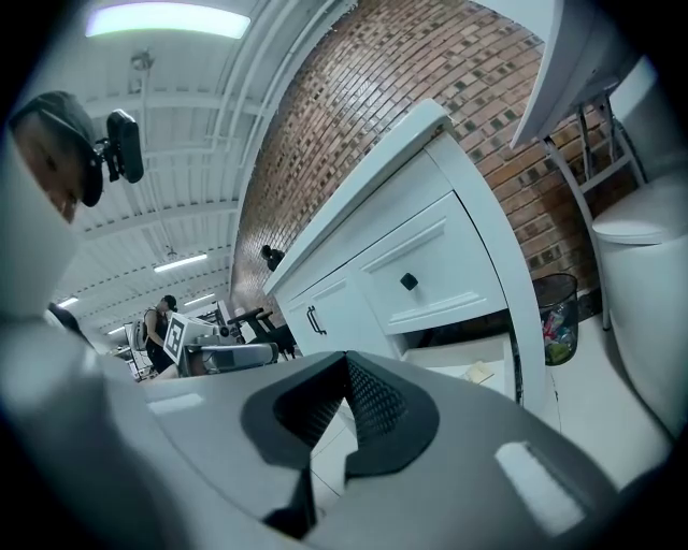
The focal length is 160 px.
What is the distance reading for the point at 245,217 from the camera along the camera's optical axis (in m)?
2.298

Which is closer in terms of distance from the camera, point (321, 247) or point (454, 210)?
point (454, 210)

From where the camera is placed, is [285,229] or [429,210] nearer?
[429,210]

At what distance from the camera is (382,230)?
0.333 metres

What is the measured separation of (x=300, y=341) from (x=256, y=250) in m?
1.946

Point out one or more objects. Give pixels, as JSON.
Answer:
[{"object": "waste bin", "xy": [556, 304]}]

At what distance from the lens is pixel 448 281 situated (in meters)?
0.267

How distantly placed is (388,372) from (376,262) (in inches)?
11.83

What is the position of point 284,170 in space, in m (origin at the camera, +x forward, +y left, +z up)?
(1.285, 0.559, 0.944)

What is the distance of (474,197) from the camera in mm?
198

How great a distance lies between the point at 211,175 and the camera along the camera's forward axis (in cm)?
180.9

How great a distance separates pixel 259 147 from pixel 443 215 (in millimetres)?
2215

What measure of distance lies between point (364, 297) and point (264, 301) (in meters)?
2.687

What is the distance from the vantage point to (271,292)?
833 millimetres

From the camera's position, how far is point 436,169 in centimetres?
22.4

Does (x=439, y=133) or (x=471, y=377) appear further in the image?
(x=471, y=377)

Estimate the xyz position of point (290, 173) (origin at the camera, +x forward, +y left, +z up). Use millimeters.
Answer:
(1234, 473, 865)

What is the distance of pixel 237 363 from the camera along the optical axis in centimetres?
16.6
